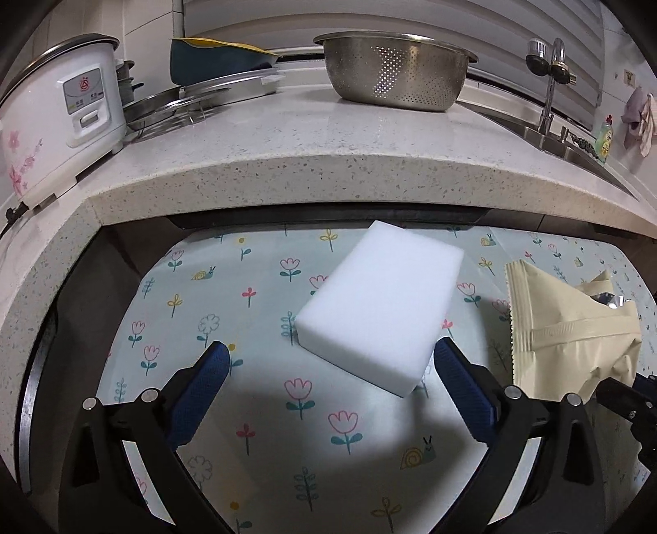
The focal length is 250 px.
- which nearer the spot at (276, 299) vs the spot at (447, 381): spot at (447, 381)
- which nearer the spot at (145, 192) vs the spot at (362, 430): spot at (362, 430)
- measured distance the spot at (276, 299) to the spot at (145, 192) (centimetres): 14.8
- far object the spot at (317, 262) vs the spot at (403, 431): spot at (317, 262)
- d(the spot at (362, 430), the spot at (241, 274)) (centimetres): 13.8
- the spot at (241, 274) distance from viewpoint (centimetres): 18.5
